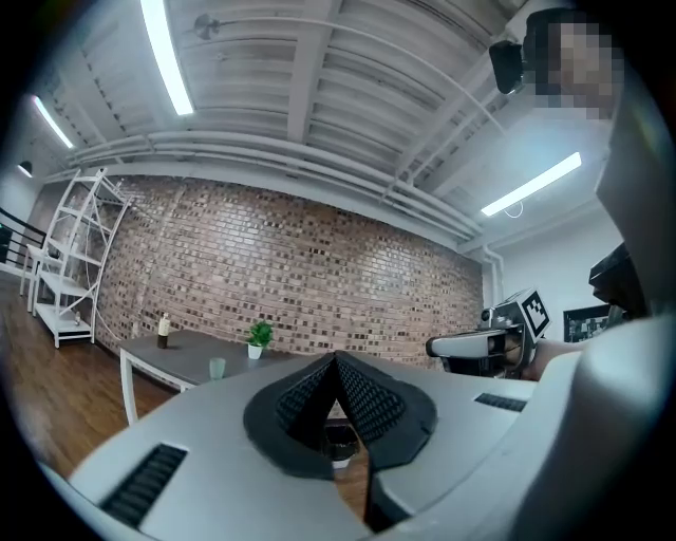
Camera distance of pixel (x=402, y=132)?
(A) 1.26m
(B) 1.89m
A

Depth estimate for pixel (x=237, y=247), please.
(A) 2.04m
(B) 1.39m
B

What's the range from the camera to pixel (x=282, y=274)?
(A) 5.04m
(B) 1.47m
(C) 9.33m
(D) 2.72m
B

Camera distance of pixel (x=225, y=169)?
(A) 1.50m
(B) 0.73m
A

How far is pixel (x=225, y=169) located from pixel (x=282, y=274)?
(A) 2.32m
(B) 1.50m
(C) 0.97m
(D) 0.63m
B

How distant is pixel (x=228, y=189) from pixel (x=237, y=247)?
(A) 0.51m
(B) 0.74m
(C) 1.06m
B

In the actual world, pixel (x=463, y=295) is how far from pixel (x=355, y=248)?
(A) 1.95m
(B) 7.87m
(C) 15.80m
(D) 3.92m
A

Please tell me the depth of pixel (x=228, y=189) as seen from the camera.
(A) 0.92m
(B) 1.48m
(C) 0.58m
B

